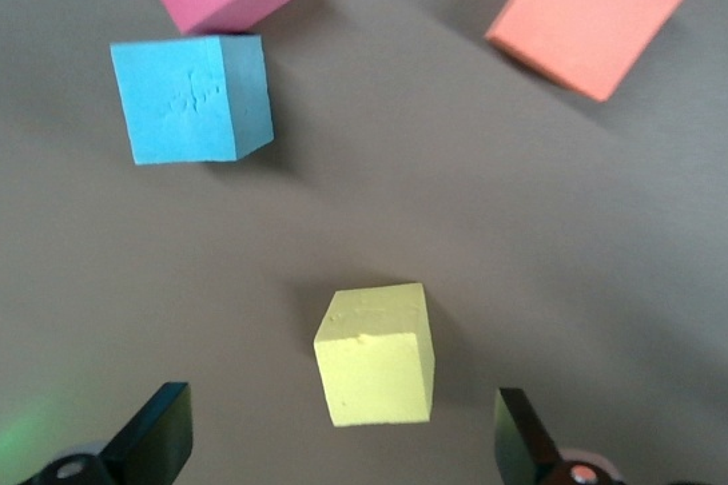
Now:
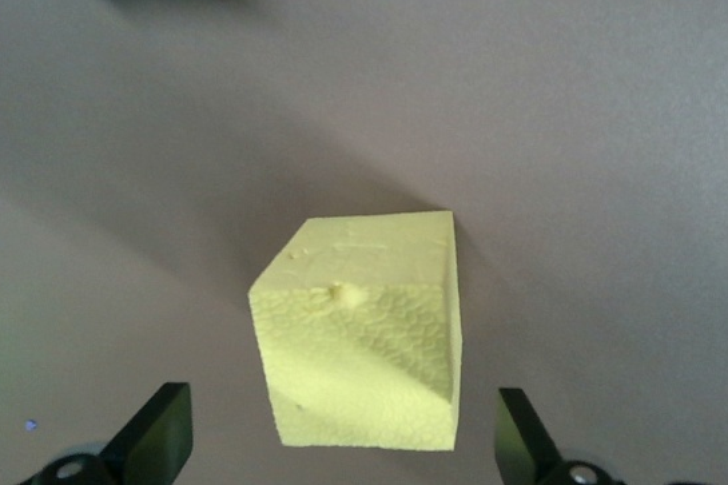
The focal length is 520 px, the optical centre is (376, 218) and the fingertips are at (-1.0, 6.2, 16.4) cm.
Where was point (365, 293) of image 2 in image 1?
[375, 339]
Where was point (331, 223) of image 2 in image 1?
[351, 294]
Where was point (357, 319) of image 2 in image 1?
[372, 354]
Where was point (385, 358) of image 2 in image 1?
[388, 374]
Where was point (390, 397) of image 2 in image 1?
[393, 395]
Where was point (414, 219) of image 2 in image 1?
[399, 290]
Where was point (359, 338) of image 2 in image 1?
[374, 364]
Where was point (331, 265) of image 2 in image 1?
[355, 323]
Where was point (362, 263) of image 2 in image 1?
[372, 321]
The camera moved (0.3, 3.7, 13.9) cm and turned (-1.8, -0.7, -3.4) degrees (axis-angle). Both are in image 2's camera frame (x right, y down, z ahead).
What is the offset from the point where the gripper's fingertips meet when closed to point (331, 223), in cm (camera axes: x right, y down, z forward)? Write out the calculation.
Same point in image 1: (351, 294)
Lens distortion: small
Without the rotation = (351, 294) rotated by (1.8, 0.7, 3.4) degrees = (353, 276)
Shift in y = 276 - 223 = 53 px
Pixels from centre = 276 - 218 = 58 px
Depth = (focal length * move down - pixels from centre * move ahead) / shift = (520 * 3.7 - 58 * 13.9) / 53 = (1924 - 806.2) / 53 = 1117.8 / 53 = 21.1 cm
Right of the camera = (x - centre x) * depth / focal length = (331 - 376) * 21.1 / 520 = -1.8 cm
Down from the camera = (y - centre y) * depth / focal length = (223 - 218) * 21.1 / 520 = 0.2 cm
From the fingertips = (right, down, depth) - fingertips = (-1.8, 0.2, 21.1) - (-1.0, 6.2, 16.4) = (-0.8, -6.0, 4.7) cm
If I closed now, would that point be between the fingertips? no
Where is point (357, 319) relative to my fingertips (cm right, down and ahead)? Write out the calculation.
Same point in image 1: (372, 354)
Lens distortion: small, but the shift is too small to rely on once the turn is undone
Depth by eye ~ 14.8 cm
Right of the camera = (x - centre x) * depth / focal length = (357 - 376) * 14.8 / 520 = -0.5 cm
Down from the camera = (y - centre y) * depth / focal length = (319 - 218) * 14.8 / 520 = 2.9 cm
From the fingertips = (right, down, depth) - fingertips = (-0.5, 2.9, 14.8) - (-1.0, 6.2, 16.4) = (0.5, -3.3, -1.6) cm
If I closed now, would that point be between the fingertips? no
